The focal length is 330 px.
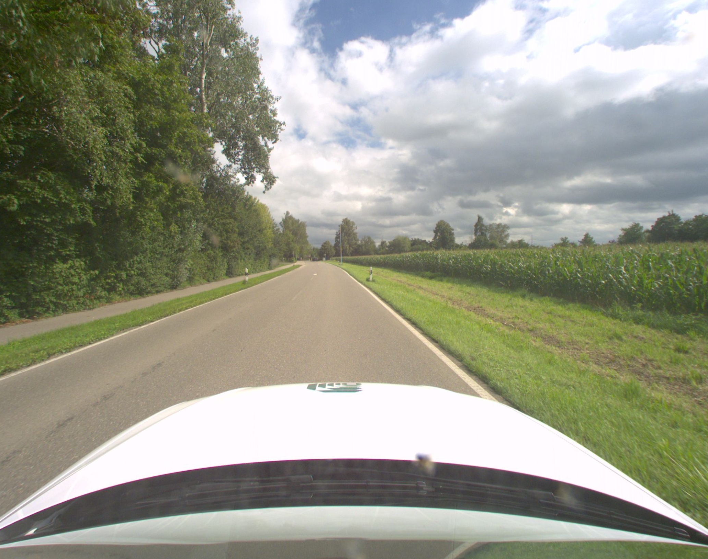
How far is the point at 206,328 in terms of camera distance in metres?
7.27

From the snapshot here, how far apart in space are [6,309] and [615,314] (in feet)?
57.3

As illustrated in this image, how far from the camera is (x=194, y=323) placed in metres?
7.99

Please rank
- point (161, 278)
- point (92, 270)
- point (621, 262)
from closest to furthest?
point (621, 262), point (92, 270), point (161, 278)

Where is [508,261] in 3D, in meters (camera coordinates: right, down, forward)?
(7.61, -0.91, 17.28)

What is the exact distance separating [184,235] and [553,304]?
19.4 meters

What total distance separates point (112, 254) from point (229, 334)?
10897 mm

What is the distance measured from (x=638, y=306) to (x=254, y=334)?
1027 cm

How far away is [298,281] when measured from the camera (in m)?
21.8

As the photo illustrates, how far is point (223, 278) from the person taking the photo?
1199 inches

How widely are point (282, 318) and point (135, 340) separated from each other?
3.24 meters

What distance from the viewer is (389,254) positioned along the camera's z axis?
2034 inches

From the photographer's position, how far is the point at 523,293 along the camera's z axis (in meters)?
14.0

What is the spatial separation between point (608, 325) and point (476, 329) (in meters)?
3.40

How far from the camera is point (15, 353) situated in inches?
217

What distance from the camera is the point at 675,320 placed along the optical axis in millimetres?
8110

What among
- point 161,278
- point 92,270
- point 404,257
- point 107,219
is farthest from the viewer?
point 404,257

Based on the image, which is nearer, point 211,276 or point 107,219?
point 107,219

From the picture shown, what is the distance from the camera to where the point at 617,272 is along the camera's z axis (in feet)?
35.7

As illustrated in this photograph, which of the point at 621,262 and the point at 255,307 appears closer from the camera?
the point at 255,307

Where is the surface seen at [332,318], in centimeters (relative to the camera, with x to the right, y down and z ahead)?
(-58, 95, 838)

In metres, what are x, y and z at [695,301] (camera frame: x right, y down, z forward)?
(8.08, 0.48, 8.64)

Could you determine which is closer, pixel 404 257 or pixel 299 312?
pixel 299 312
